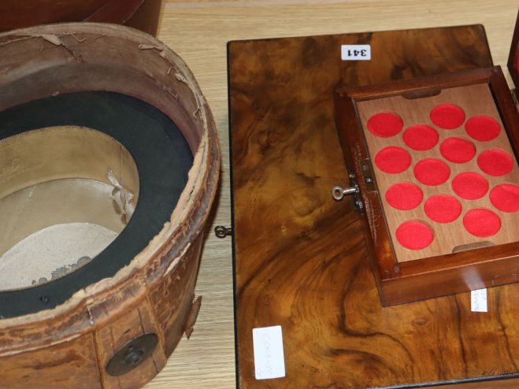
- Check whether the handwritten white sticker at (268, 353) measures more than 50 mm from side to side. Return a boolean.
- false
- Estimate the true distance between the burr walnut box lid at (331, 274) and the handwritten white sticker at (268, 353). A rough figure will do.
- 9 cm
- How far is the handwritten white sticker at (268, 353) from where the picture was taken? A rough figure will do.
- 104 cm
